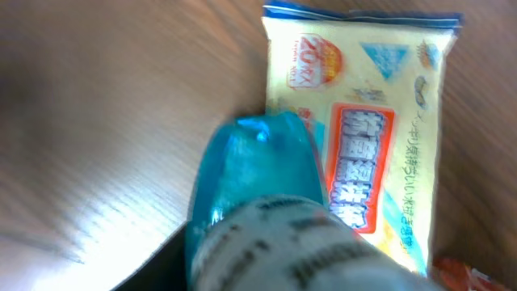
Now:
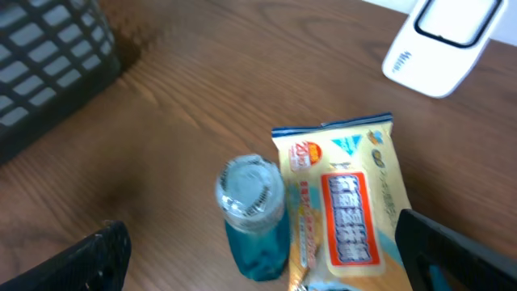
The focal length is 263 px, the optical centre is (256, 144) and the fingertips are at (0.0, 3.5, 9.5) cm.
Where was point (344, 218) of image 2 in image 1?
[349, 173]
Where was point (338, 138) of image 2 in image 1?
[373, 45]
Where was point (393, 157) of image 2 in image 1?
[438, 92]
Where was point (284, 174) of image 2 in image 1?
[275, 88]
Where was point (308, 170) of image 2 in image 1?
[316, 92]
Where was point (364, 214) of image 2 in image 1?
[376, 171]
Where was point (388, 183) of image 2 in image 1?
[420, 131]
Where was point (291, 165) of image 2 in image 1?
[289, 76]
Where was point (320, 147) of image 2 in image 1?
[342, 55]
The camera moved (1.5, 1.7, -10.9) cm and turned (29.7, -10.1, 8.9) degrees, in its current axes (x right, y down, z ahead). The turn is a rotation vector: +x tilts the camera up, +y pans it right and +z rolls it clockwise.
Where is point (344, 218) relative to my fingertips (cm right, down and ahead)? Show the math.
Same point in image 1: (349, 173)
Lens distortion: small
With the camera's turn undone = (349, 173) rotated by (-29.7, 10.1, -8.9) degrees = (452, 320)
Disparity in x = 452 − 344 = 108 px
Pixels from centre = 452 − 256 = 196 px
Depth = (focal length × move right − pixels from centre × move ahead) ÷ disparity = (263 × 1.5 − 196 × (-10.9)) ÷ 108 = (394.5 − (-2136.4)) ÷ 108 = 2530.9 ÷ 108 = 23.4 cm
Right of the camera = (x − centre x) × depth ÷ focal length = (344 − 256) × 23.4 ÷ 263 = 7.8 cm
Down from the camera = (y − centre y) × depth ÷ focal length = (218 − 144) × 23.4 ÷ 263 = 6.6 cm
From the fingertips = (right, down, depth) − fingertips = (7.8, 6.6, 23.4) − (0.0, 3.5, 9.5) = (7.8, 3.1, 13.9) cm
If I closed now, would that point be between the fingertips? no
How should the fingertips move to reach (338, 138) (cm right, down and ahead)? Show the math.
Same point in image 1: (373, 45)
Lens distortion: small
With the camera's turn undone = (373, 45) rotated by (-29.7, 10.1, -8.9) degrees = (416, 163)
Disparity in x = 416 − 338 = 78 px
Pixels from centre = 416 − 256 = 160 px
Depth = (focal length × move right − pixels from centre × move ahead) ÷ disparity = (263 × 1.5 − 160 × (-10.9)) ÷ 78 = (394.5 − (-1744)) ÷ 78 = 2138.5 ÷ 78 = 27.4 cm
Right of the camera = (x − centre x) × depth ÷ focal length = (338 − 256) × 27.4 ÷ 263 = 8.5 cm
Down from the camera = (y − centre y) × depth ÷ focal length = (138 − 144) × 27.4 ÷ 263 = -0.6 cm
From the fingertips = (right, down, depth) − fingertips = (8.5, -0.6, 27.4) − (0.0, 3.5, 9.5) = (8.5, -4.1, 17.9) cm
If I closed now, would that point be between the fingertips? no
